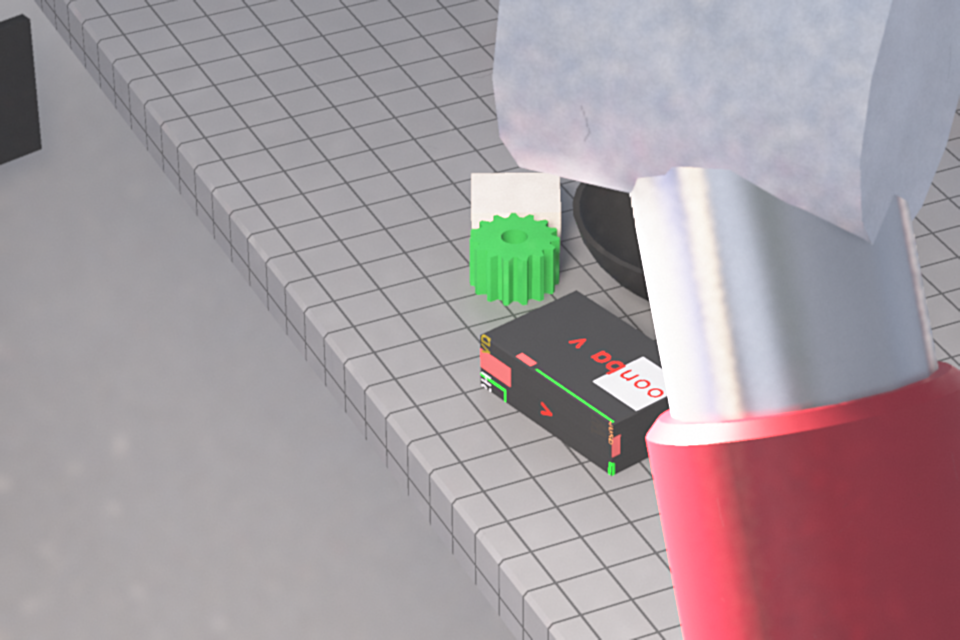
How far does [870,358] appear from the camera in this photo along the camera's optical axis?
65.2 centimetres

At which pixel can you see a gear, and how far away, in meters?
(514, 259), 1.538 meters

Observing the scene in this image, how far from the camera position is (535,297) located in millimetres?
1551

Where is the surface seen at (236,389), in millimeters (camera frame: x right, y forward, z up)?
(-212, 3024, -60)

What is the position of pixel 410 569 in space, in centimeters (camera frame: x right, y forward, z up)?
(-5.6, 281.2, -20.2)

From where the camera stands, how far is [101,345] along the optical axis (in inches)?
121.34

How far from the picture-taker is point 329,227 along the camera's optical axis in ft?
5.259

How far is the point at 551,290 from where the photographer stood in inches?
61.20

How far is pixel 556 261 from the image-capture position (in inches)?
61.21

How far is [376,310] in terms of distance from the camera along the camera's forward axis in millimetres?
1546

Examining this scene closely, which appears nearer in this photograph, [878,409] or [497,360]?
[878,409]

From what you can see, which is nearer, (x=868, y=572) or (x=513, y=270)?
(x=868, y=572)

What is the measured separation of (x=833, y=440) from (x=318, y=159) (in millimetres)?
1023

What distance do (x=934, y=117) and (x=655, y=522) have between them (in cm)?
75.2

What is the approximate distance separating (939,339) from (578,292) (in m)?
0.161

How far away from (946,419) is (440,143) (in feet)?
3.348

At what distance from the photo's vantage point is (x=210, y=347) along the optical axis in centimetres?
307.8
